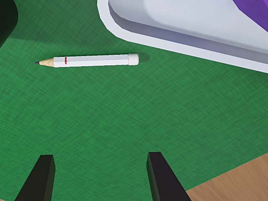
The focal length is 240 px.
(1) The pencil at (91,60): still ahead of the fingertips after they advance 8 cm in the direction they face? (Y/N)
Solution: Y.
